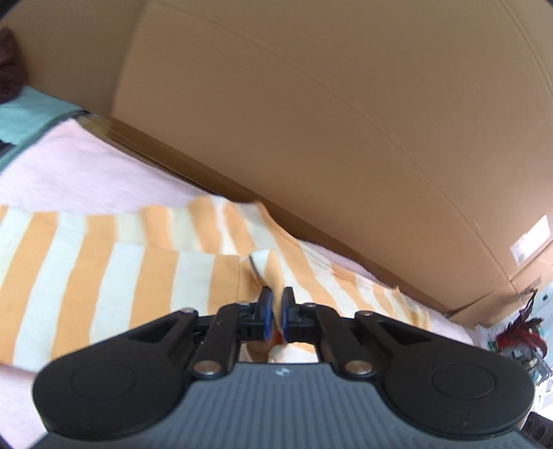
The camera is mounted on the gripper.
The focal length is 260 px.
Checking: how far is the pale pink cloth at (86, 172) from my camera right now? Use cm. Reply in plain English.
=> Somewhere near 18.6 centimetres.
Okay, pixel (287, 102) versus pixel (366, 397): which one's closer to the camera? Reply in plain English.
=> Pixel (366, 397) is nearer.
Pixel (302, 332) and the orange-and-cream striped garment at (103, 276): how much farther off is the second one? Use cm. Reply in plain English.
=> 4.2 centimetres more distance.
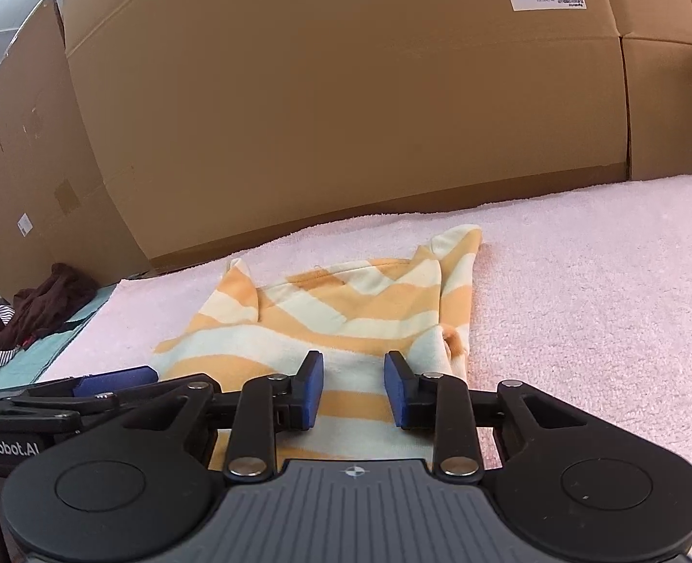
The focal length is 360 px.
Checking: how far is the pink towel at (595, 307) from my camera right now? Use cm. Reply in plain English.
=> Somewhere near 16.9 centimetres.
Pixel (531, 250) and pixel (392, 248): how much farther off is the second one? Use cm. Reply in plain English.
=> 6.8 centimetres more distance.
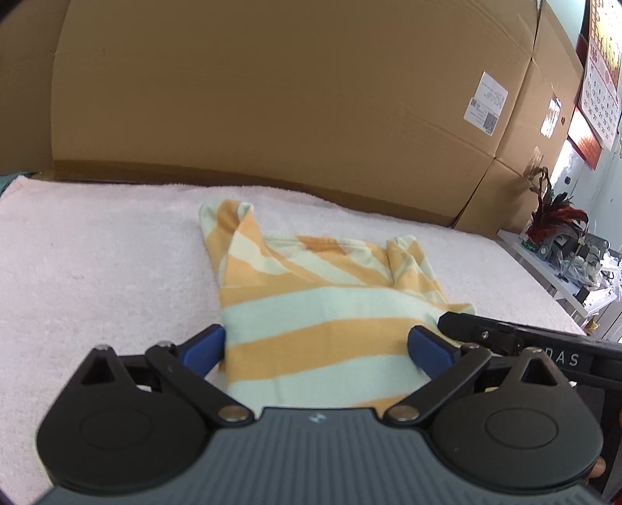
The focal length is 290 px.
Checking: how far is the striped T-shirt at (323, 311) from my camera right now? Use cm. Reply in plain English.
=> Somewhere near 15.0 centimetres.
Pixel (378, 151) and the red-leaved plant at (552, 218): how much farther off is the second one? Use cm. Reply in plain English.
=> 10.9 centimetres more distance.
